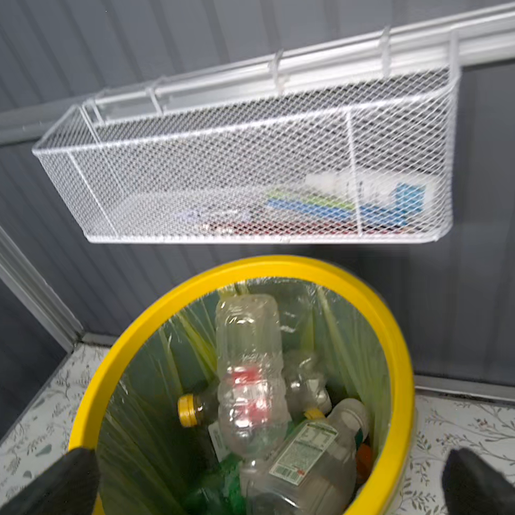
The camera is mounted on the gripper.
To line up with the red label at (249, 378), the gripper must shift left.
The red label at (249, 378) sits 0.362 metres from the camera.
